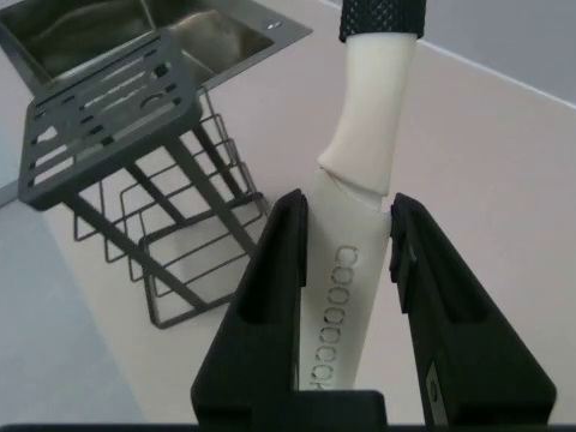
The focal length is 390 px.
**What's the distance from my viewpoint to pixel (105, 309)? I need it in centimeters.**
39.1 cm

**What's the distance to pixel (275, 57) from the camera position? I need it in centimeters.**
54.5 cm

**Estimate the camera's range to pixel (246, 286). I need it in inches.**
3.4 in

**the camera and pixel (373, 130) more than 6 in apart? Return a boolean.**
false

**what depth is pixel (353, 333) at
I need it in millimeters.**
128 mm

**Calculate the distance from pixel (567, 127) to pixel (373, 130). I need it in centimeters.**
38.0 cm

